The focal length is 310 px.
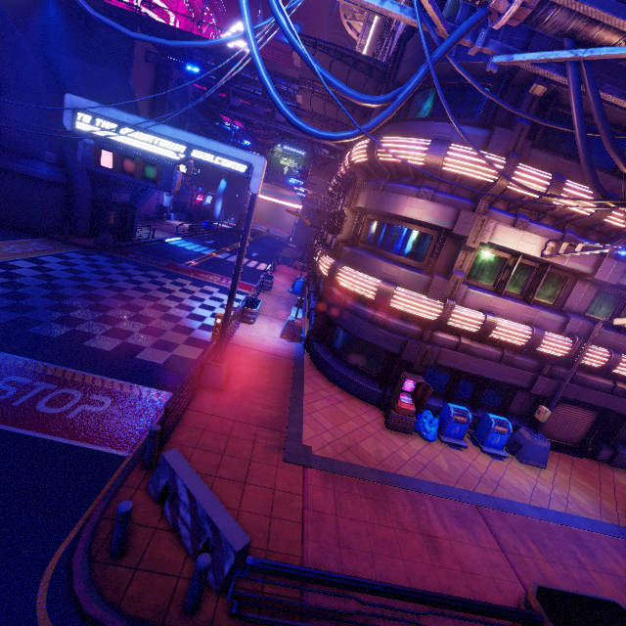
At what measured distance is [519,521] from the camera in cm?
866

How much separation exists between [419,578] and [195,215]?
55106mm

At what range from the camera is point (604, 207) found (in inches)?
281

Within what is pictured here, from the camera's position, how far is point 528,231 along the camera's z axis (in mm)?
10797

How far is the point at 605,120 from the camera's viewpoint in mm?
6914

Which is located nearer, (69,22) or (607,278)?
(607,278)

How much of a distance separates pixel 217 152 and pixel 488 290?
10.2m

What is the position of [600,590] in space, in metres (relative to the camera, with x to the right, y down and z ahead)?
(6.71, 6.49, 7.32)

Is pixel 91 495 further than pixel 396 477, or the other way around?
pixel 396 477

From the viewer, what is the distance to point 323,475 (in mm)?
8156

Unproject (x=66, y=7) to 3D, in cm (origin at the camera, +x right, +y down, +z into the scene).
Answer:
(-1281, -1585, 1623)

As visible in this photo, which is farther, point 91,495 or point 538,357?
point 538,357

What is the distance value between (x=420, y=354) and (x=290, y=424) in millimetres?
5223

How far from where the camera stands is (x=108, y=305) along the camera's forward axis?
46.7 feet

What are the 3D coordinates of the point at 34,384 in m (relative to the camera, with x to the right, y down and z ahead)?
(-7.54, 1.95, 8.48)

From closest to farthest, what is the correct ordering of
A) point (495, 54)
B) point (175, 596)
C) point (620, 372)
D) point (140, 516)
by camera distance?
point (175, 596), point (140, 516), point (495, 54), point (620, 372)

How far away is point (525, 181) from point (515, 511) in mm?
9733

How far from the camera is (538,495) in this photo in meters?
9.99

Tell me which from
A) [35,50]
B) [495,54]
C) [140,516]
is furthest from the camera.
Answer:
[35,50]

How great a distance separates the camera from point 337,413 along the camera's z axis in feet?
36.3

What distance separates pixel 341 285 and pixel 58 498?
33.2 ft

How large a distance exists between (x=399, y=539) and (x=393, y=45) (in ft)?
66.9

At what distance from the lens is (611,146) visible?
279 inches
